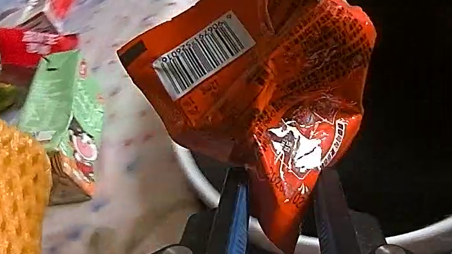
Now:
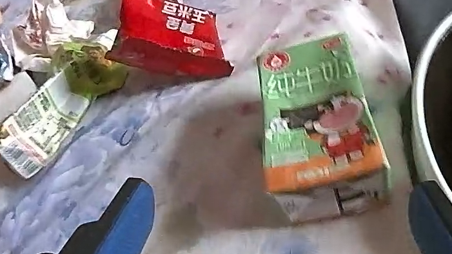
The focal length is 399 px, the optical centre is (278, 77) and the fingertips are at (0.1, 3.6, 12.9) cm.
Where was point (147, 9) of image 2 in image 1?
[14, 41]
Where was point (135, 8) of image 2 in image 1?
[7, 41]
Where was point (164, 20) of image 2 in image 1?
[26, 47]
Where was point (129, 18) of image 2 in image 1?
[3, 49]
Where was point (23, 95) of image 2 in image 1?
out of view
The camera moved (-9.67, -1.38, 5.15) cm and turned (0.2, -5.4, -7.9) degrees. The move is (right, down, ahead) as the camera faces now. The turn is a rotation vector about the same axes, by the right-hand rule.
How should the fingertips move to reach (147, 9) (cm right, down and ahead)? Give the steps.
Match in image 1: (14, 41)
Lens distortion: too large to triangulate
Estimated depth ≈ 22.7 cm
Right of the camera ≈ -7.8 cm
Down from the camera ≈ -4.1 cm
From the fingertips = (right, down, depth) - fingertips = (-7.8, -4.1, 22.7) - (0.1, 3.6, 12.9) = (-7.9, -7.7, 9.8) cm
Between the fingers? no
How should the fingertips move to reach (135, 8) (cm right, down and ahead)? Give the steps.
Match in image 1: (7, 41)
Lens distortion: too large to triangulate
Estimated depth ≈ 22.3 cm
Right of the camera ≈ -8.5 cm
Down from the camera ≈ -4.1 cm
From the fingertips = (right, down, depth) - fingertips = (-8.5, -4.1, 22.3) - (0.1, 3.6, 12.9) = (-8.6, -7.7, 9.4) cm
Between the fingers? no
